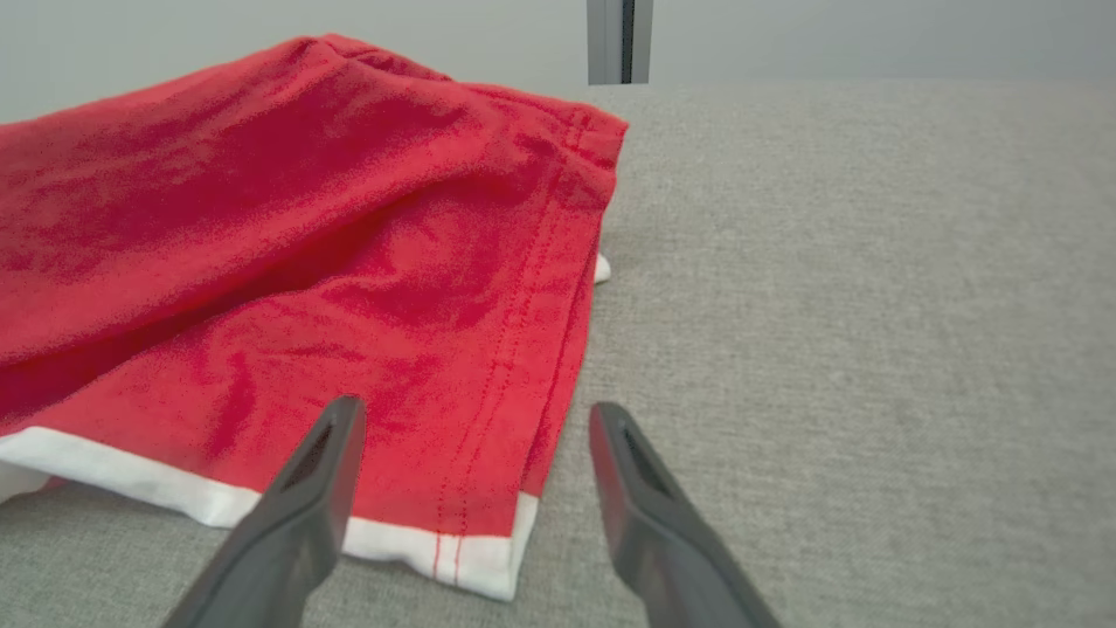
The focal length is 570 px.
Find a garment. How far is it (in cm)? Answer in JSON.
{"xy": [98, 287], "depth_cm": 15.9}
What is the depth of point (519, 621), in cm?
12.2
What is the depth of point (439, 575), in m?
0.123
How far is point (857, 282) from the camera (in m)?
0.172
